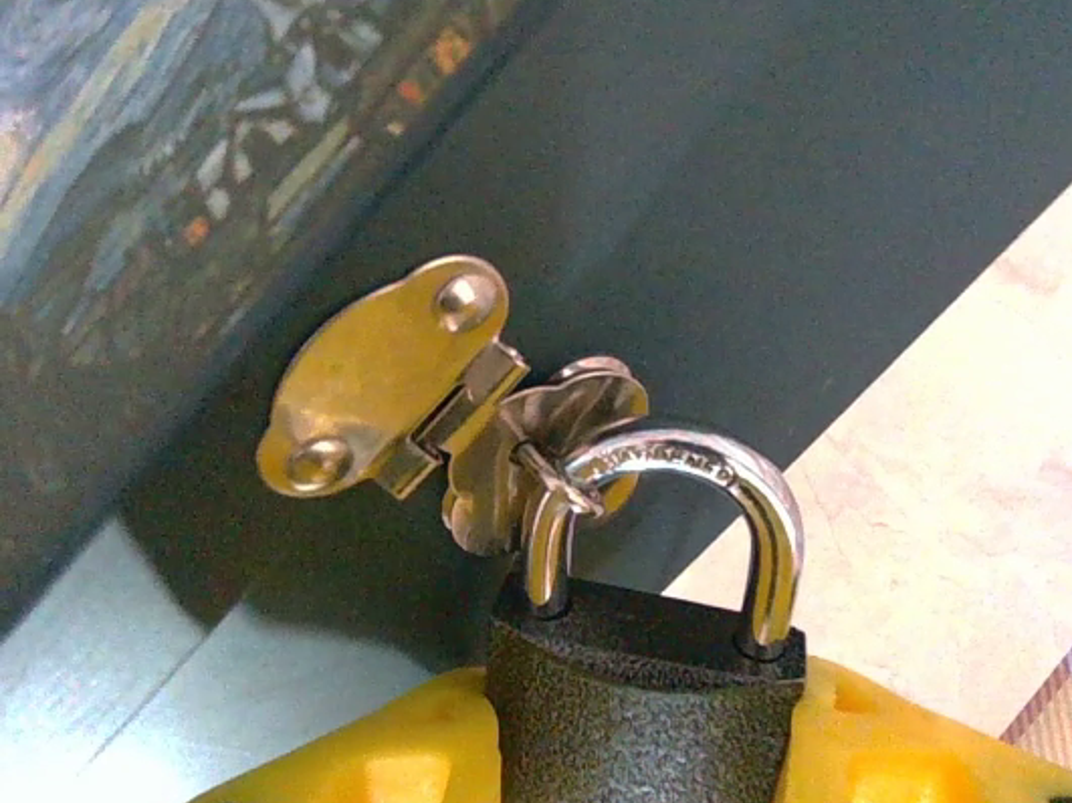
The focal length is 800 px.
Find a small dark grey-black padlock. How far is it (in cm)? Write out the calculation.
Position in the image: (642, 705)
Edges: (492, 617), (804, 666)
Size in the image = sqrt((804 - 492)**2 + (666 - 617)**2) = 316 px
Actual size ~ 3.1 cm
Depth = focal length * actual size / size in the image = 800 * 3.1 / 316 = 7.8 cm
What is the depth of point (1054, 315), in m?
0.415
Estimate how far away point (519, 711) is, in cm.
7.8
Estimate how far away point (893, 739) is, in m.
0.072
